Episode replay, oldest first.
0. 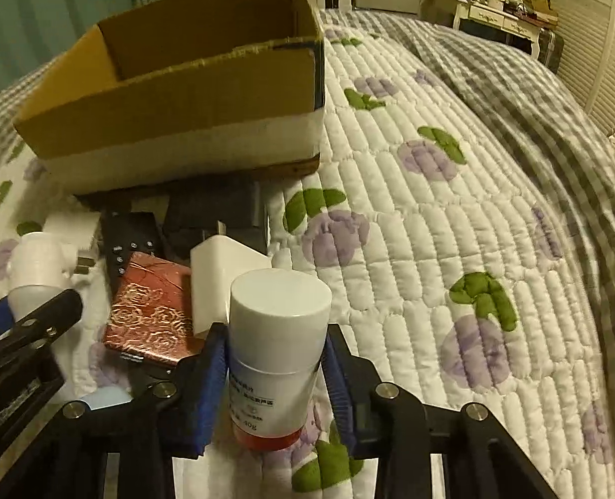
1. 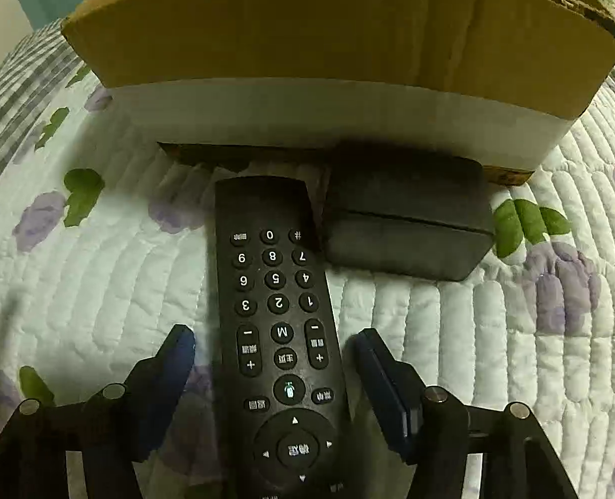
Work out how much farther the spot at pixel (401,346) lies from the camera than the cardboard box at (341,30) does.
about 3.1 centimetres
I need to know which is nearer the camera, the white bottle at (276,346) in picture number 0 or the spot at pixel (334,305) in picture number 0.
the white bottle at (276,346) in picture number 0
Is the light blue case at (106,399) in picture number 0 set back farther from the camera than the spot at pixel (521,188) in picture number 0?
no
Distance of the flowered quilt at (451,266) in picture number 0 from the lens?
about 17.5 centimetres
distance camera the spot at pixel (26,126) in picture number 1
about 17.3 centimetres
